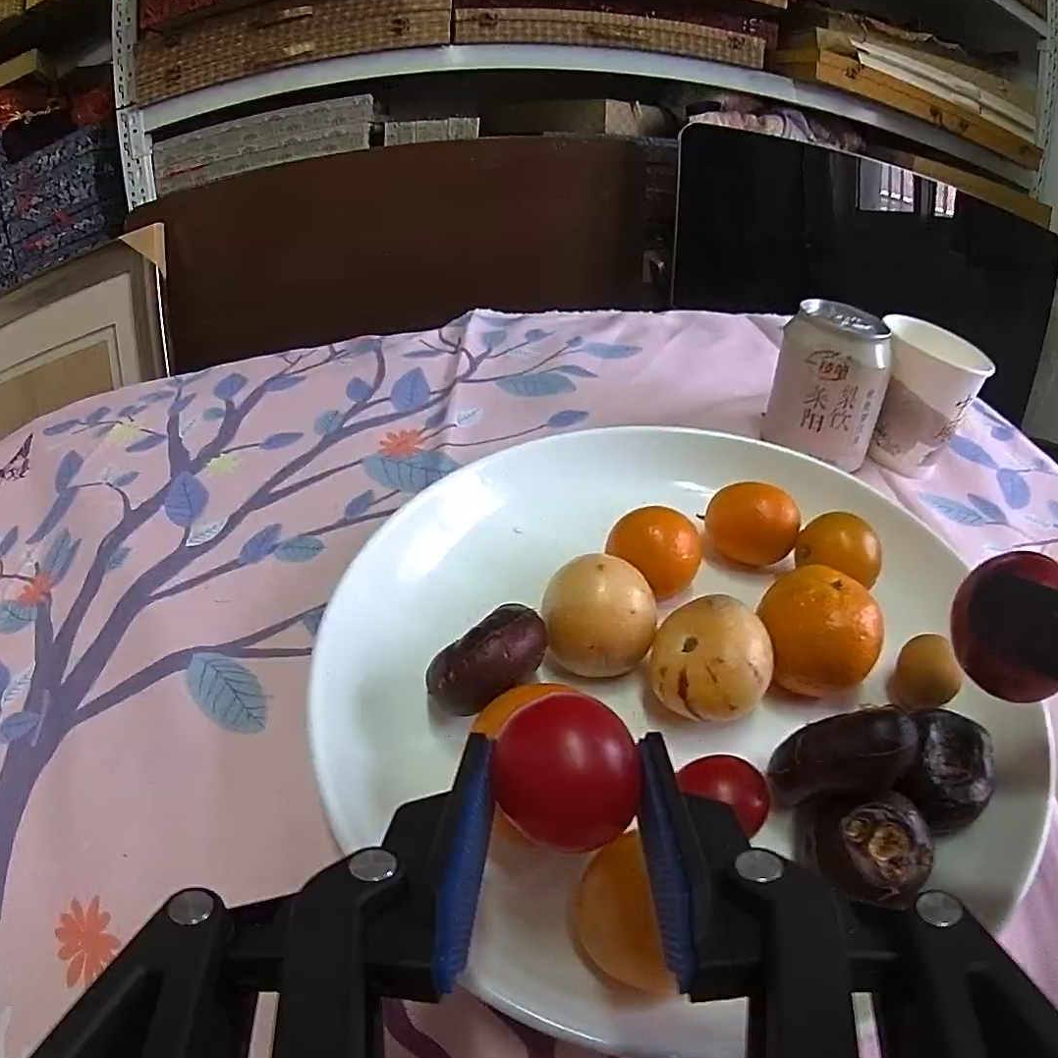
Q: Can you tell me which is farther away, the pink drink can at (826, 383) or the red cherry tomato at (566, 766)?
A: pink drink can
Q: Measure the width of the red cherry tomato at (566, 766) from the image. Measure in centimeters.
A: 2.7
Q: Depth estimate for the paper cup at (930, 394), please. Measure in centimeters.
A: 27.9
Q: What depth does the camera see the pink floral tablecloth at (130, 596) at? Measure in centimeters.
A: 22.9
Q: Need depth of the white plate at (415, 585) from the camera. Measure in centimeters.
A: 21.7
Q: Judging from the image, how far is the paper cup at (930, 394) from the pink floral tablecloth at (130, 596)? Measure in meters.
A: 0.426
